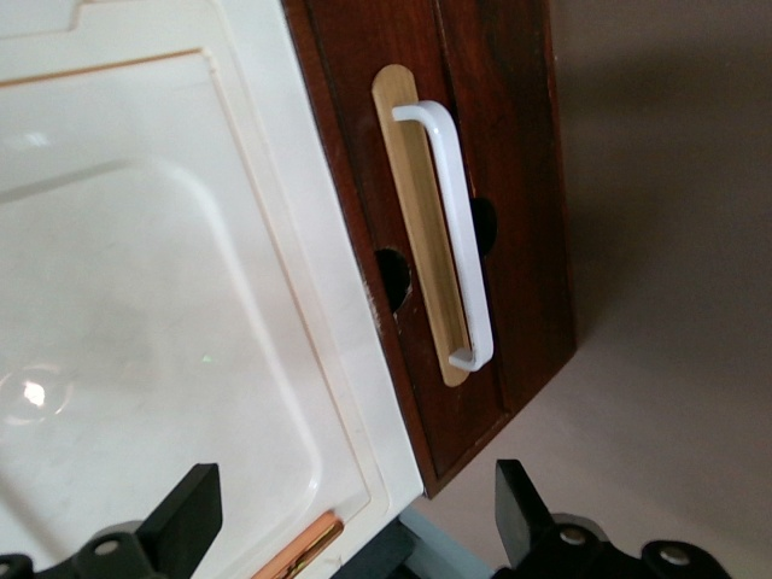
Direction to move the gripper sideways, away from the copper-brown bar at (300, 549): right.
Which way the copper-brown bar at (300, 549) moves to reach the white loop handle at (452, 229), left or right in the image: right.
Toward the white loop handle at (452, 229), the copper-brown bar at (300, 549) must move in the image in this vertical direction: up.
